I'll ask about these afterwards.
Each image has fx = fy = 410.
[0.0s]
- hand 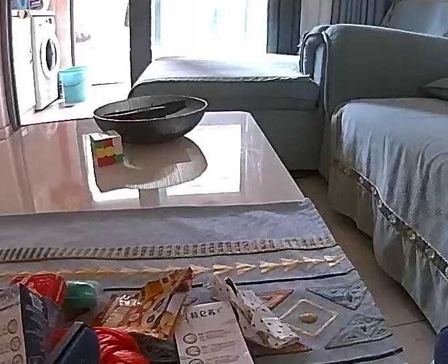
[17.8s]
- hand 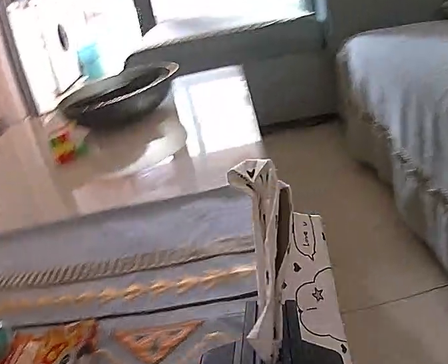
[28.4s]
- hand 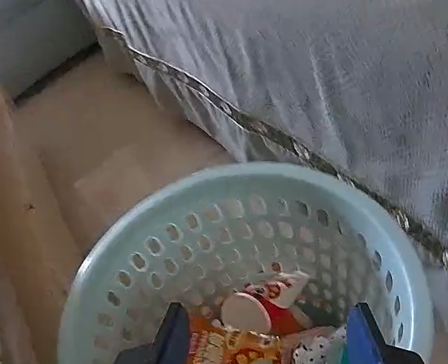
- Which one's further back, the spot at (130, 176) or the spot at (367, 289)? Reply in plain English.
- the spot at (130, 176)
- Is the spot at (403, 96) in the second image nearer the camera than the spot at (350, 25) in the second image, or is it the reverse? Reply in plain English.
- The spot at (403, 96) in the second image is in front.
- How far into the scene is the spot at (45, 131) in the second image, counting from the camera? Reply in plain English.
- 95.3cm or so.
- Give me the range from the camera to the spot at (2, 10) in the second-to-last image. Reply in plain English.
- It's 229.2cm away.
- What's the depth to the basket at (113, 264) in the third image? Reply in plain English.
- Somewhere near 33.6cm.
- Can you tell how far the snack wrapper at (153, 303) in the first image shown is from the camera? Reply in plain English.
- Roughly 36.4cm.
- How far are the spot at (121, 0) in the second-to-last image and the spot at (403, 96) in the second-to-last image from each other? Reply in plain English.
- approx 343.9cm
